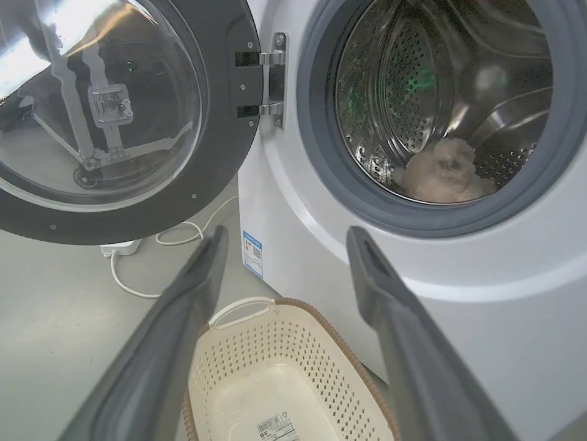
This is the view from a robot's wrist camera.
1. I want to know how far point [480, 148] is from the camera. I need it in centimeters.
64.3cm.
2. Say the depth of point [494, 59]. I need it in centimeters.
58.1cm.
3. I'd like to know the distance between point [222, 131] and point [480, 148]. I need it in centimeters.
54.0cm.
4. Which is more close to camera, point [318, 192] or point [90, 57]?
Point [90, 57].
